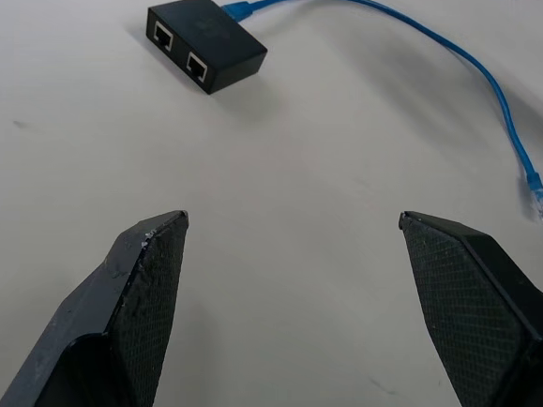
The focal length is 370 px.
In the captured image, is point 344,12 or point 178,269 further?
point 344,12

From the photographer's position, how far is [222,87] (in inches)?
7.32

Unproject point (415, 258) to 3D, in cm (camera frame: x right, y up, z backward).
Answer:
(3.7, -1.4, -9.5)

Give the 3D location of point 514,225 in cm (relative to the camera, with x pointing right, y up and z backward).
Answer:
(14.3, -1.3, -22.1)

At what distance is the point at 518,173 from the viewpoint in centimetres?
25.4

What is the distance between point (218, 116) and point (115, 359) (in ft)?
0.441

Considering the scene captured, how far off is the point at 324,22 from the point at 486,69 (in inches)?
6.17

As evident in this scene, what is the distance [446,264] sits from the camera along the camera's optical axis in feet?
0.262

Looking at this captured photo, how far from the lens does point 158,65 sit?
178 mm

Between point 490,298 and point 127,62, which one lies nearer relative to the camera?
point 490,298

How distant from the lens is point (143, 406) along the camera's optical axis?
6.8 cm

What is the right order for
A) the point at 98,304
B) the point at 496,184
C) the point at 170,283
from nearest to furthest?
the point at 98,304 < the point at 170,283 < the point at 496,184

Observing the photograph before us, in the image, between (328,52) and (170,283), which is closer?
(170,283)

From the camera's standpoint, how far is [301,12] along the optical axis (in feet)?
0.816

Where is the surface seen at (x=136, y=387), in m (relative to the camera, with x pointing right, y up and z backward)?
(-0.024, -0.033, -0.065)

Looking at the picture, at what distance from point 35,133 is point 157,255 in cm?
9.1

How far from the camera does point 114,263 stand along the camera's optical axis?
6.7 centimetres

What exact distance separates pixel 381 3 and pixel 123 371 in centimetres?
33.6

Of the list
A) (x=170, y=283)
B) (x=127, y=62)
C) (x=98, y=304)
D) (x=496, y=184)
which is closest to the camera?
(x=98, y=304)

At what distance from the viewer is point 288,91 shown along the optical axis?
206 mm

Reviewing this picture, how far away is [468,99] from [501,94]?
0.134 ft

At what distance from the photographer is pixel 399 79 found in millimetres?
259
